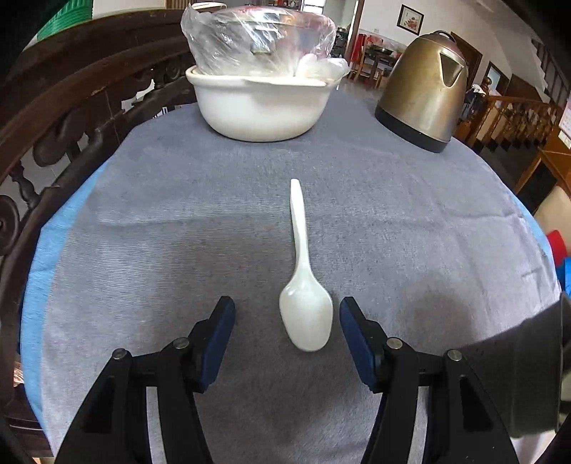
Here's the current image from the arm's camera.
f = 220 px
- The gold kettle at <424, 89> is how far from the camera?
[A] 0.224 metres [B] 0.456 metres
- [A] 0.224 metres
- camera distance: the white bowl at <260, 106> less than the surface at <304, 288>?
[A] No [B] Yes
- [A] No
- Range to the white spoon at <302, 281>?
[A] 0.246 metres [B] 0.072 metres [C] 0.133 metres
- [C] 0.133 metres
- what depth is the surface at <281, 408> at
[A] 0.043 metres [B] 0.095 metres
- [B] 0.095 metres
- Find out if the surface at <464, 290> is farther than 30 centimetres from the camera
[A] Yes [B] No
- [B] No
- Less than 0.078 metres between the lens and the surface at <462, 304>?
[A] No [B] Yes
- [A] No
